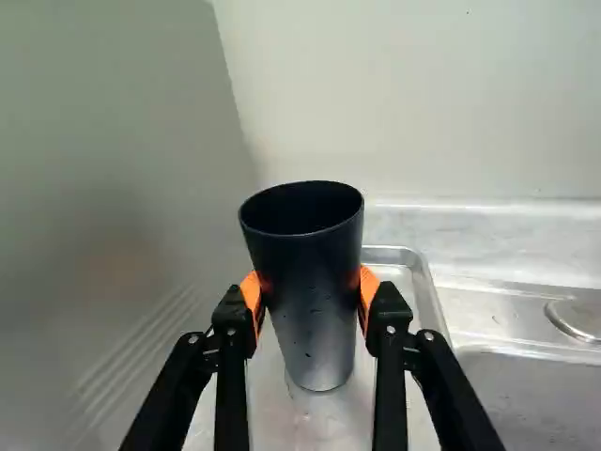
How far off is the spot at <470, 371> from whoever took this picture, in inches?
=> It's 8.9 in away.
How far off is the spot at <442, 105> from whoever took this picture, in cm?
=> That's 26.1 cm.
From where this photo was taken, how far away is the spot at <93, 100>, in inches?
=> 5.3 in.
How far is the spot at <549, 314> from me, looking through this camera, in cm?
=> Somewhere near 24.1 cm.
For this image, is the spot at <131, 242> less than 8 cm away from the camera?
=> No
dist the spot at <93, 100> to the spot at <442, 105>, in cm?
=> Best guess: 32.3 cm.
